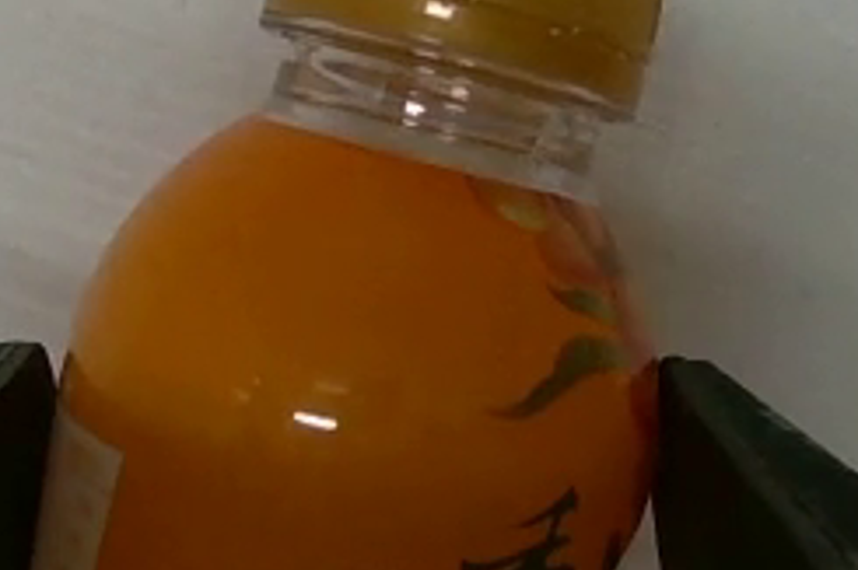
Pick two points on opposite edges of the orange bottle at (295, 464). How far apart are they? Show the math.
Real span: about 5.3 cm
Opposite edges: (62, 419), (632, 530)
Span in the image = sqrt((632 - 62)^2 + (530 - 419)^2) = 581 px
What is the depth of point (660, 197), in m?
0.18
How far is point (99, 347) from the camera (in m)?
0.12
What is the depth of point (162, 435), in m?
0.12
